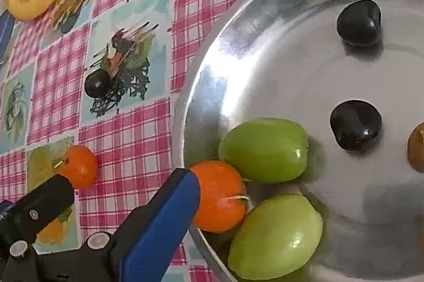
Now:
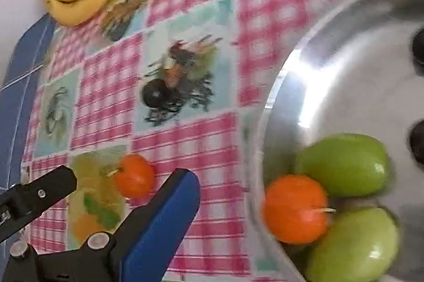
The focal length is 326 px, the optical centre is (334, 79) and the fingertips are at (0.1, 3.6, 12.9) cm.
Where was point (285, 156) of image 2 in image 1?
[208, 142]
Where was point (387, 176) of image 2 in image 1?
[310, 162]
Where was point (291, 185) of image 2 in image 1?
[209, 172]
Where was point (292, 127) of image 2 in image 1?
[216, 113]
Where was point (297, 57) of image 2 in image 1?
[219, 41]
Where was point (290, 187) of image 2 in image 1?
[203, 174]
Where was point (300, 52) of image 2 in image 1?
[223, 36]
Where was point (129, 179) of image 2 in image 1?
[75, 171]
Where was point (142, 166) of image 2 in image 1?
[86, 157]
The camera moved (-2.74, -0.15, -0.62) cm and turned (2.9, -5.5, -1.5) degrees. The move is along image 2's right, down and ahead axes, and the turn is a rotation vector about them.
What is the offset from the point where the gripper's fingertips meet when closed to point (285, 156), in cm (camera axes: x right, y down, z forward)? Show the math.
Match in image 1: (208, 142)
Lens distortion: too large to triangulate
Depth by eye ≈ 19.3 cm
Right of the camera ≈ -3.0 cm
Down from the camera ≈ 4.7 cm
From the fingertips = (right, down, depth) - fingertips = (-3.0, 4.7, 19.3) - (0.1, 3.6, 12.9) = (-3.1, 1.1, 6.4) cm
Between the fingers? no
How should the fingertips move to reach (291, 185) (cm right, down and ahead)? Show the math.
Match in image 1: (209, 172)
Lens distortion: too large to triangulate
Depth by eye ≈ 15.1 cm
Right of the camera ≈ -2.1 cm
Down from the camera ≈ 5.2 cm
From the fingertips = (right, down, depth) - fingertips = (-2.1, 5.2, 15.1) - (0.1, 3.6, 12.9) = (-2.2, 1.6, 2.2) cm
Between the fingers? no
